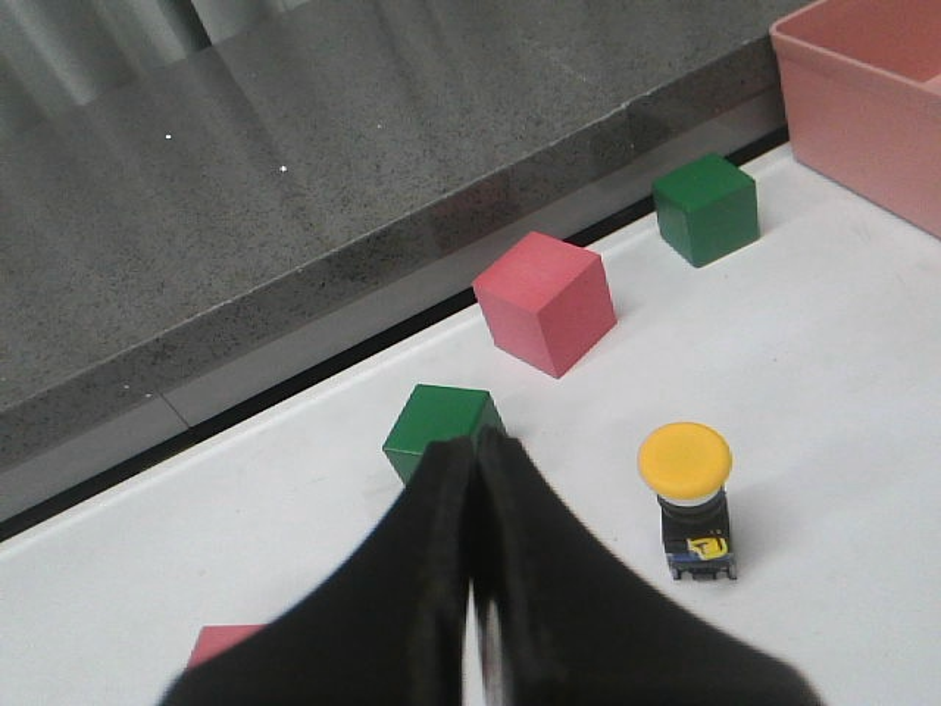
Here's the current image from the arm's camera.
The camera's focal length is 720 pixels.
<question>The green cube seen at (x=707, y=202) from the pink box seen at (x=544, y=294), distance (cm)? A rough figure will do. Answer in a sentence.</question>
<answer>The pink box seen at (x=544, y=294) lies at a distance from the green cube seen at (x=707, y=202) of about 13 cm.</answer>
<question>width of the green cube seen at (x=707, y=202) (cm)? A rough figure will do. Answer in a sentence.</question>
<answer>Width-wise, the green cube seen at (x=707, y=202) comes in at 7 cm.</answer>
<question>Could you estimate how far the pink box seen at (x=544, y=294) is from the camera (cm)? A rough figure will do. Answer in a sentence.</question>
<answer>The camera depth at the pink box seen at (x=544, y=294) is 43 cm.</answer>
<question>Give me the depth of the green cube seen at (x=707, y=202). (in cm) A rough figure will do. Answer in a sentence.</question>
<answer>From the viewpoint of this photo, the green cube seen at (x=707, y=202) is 46 cm away.</answer>
